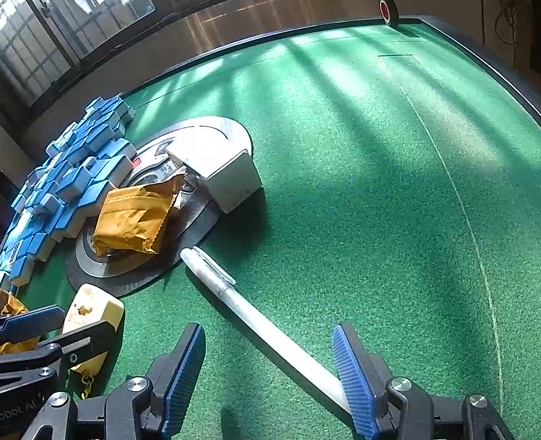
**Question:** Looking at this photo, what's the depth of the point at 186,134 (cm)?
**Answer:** approx. 29.5 centimeters

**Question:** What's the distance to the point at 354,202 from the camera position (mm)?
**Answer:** approx. 167 millimeters

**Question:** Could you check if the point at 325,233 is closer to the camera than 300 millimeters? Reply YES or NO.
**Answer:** YES

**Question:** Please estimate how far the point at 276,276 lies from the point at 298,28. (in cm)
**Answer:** approx. 50.5 centimeters

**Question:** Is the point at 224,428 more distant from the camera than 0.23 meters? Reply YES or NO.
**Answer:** NO

